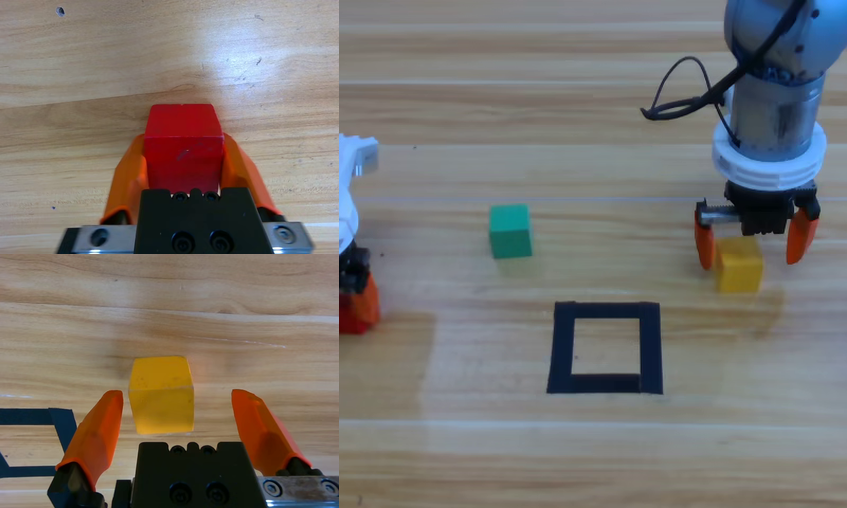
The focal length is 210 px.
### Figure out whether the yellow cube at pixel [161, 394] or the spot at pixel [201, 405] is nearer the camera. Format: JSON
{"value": "yellow cube at pixel [161, 394]"}

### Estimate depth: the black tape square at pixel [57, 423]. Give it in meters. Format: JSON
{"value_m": 0.187}

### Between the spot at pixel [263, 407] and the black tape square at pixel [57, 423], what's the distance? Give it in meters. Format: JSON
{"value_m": 0.171}

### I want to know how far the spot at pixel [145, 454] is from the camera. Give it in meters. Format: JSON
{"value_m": 0.078}

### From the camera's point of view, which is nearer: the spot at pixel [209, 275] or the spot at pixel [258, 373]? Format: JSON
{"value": "spot at pixel [209, 275]"}

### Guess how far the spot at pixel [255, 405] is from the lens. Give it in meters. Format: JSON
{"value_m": 0.120}

